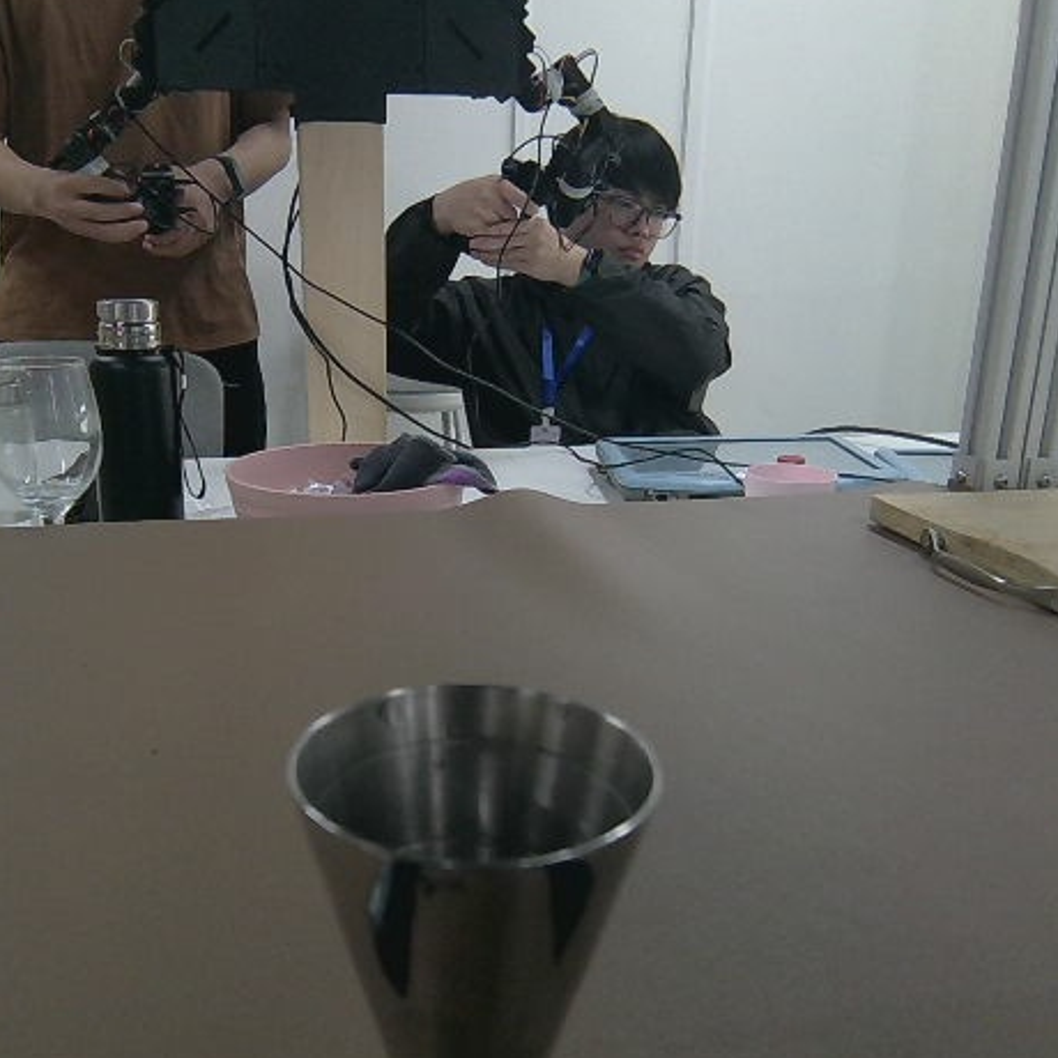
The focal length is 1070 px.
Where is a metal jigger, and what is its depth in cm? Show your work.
Location: (477, 815)
Edges: (441, 685), (560, 1021)
Span in pixels = √((560 − 441)² + (1021 − 685)²) = 356 px
Real span ≈ 4.8 cm
Depth = focal length × real span / span in pixels = 1070 × 4.8 / 356 = 14.4 cm
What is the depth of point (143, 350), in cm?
86.2
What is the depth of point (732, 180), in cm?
265.7
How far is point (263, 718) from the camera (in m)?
0.411
